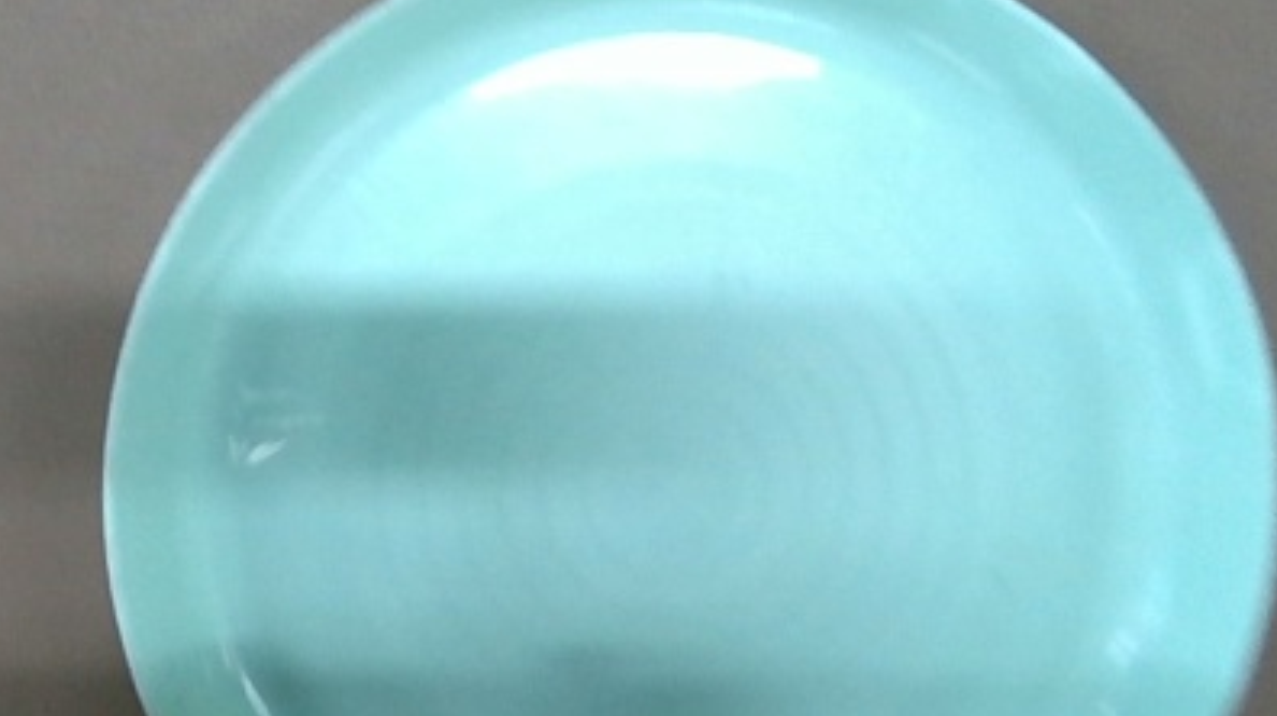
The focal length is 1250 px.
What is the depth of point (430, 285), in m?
0.210
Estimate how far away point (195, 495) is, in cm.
20.9
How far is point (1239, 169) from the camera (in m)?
0.208
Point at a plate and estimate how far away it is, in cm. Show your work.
Pixel: (698, 356)
Edges: (135, 683), (1239, 273)
Size in the image = sqrt((1239 - 135)^2 + (683 - 273)^2) = 1178 px
Real size ≈ 18.8 cm
Depth = focal length * real size / size in the image = 1250 * 18.8 / 1178 = 19.9 cm
